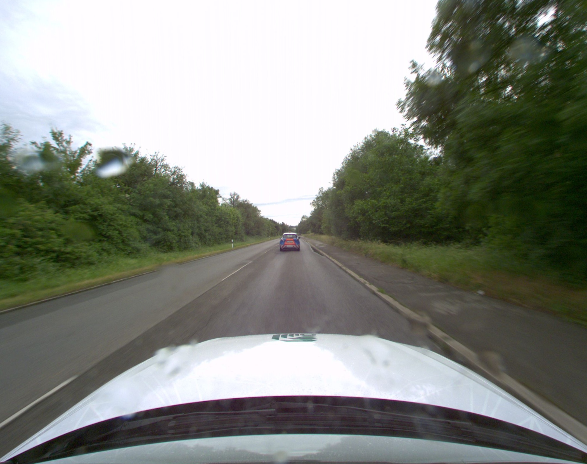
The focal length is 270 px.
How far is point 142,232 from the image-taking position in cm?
2159

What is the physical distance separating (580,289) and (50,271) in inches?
601

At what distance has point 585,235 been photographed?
427cm

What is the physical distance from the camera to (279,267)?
37.7ft

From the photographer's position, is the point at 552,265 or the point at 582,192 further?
the point at 552,265

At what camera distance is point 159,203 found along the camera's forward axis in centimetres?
2415

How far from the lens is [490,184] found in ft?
15.5

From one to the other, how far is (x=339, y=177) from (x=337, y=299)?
846 inches

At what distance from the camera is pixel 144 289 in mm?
8047

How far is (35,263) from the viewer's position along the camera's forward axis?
10758mm

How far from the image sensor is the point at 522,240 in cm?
594

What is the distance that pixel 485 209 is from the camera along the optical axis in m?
4.75

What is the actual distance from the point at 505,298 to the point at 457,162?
2.80 m

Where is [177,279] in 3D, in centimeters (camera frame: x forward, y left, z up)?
(936, 406, -164)

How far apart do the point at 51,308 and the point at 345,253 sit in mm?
14412

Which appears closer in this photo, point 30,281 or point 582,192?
point 582,192

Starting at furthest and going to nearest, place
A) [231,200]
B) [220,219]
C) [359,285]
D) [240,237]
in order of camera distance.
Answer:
[231,200] → [240,237] → [220,219] → [359,285]

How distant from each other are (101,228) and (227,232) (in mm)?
25377

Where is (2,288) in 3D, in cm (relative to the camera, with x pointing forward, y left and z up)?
(829, 903, -173)

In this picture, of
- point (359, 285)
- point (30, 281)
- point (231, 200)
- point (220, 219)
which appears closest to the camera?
point (359, 285)

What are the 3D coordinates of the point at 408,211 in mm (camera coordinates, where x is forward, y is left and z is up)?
(14106, -5917, 1034)

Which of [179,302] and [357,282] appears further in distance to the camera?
[357,282]

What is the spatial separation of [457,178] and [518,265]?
220 cm
